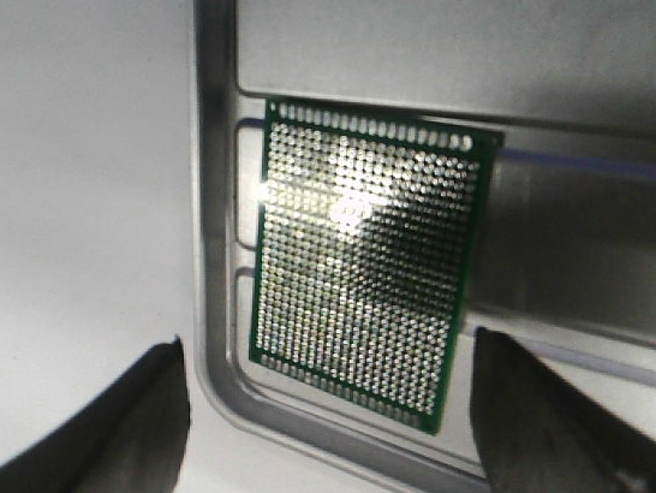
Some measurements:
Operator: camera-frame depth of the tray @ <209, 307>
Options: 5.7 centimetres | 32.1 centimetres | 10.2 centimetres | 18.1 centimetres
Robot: 18.1 centimetres
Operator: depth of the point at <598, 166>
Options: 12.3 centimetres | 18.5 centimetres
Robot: 12.3 centimetres
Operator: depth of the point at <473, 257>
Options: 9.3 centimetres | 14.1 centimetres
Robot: 14.1 centimetres
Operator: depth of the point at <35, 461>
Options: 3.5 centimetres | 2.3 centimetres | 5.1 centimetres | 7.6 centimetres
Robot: 7.6 centimetres
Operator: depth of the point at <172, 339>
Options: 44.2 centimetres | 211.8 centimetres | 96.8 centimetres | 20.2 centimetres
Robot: 20.2 centimetres
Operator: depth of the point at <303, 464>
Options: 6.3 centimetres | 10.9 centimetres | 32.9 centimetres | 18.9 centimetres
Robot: 18.9 centimetres
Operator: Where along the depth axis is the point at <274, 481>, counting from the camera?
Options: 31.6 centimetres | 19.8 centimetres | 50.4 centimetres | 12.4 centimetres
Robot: 19.8 centimetres
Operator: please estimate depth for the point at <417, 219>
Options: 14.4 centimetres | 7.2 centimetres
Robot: 14.4 centimetres
